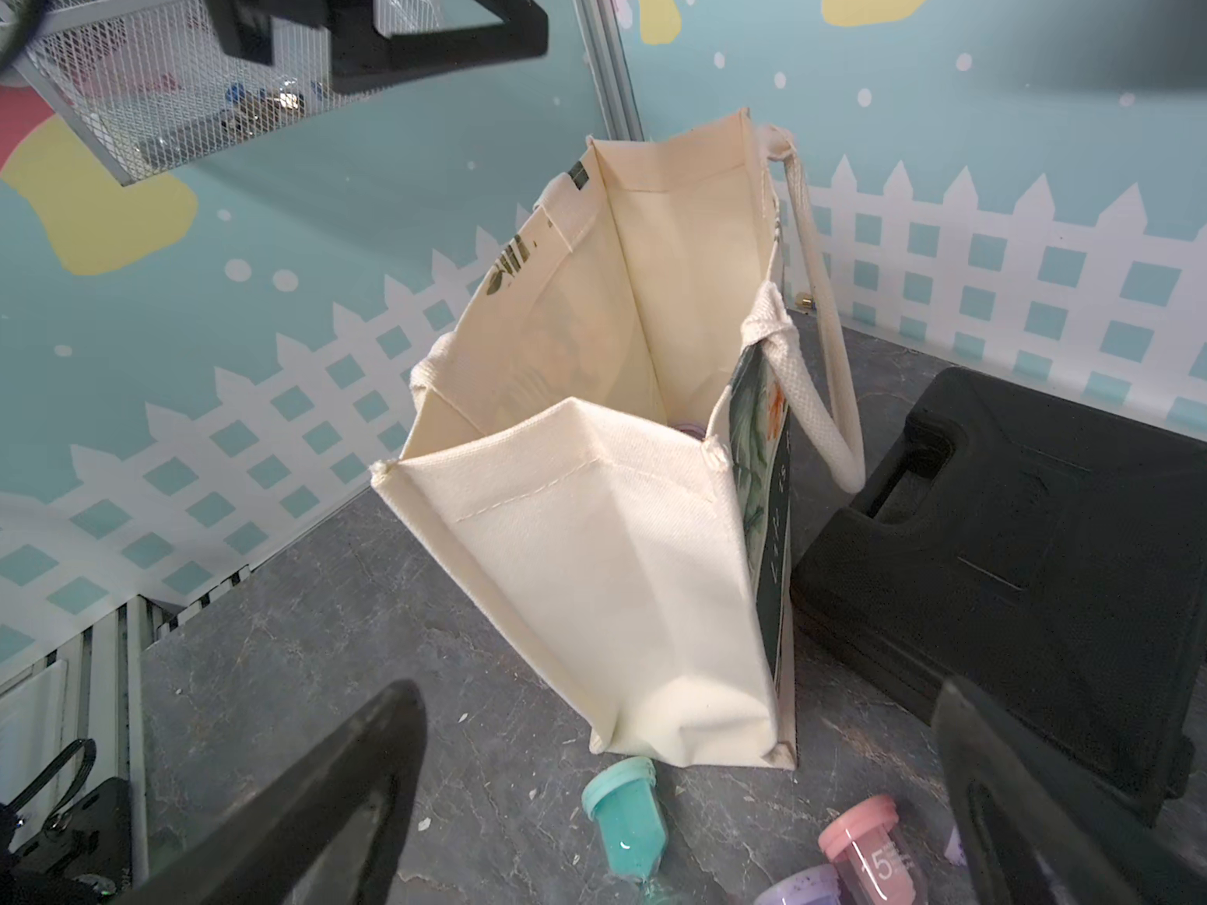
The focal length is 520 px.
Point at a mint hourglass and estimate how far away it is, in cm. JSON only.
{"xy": [626, 803], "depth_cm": 29.1}
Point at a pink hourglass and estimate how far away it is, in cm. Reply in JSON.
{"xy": [877, 857], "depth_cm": 25.0}
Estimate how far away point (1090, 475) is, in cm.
33.1
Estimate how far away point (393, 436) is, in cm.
66.6
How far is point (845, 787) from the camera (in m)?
0.30
